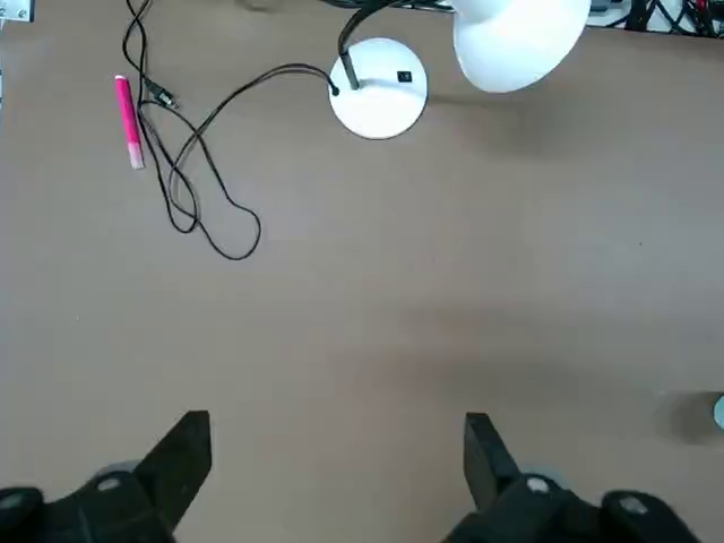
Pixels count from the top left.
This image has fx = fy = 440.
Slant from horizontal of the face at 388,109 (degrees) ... 5°
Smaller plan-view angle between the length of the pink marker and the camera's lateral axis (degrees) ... 81°
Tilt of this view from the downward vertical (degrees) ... 2°
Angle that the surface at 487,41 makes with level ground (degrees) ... 64°
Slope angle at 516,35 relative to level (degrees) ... 44°
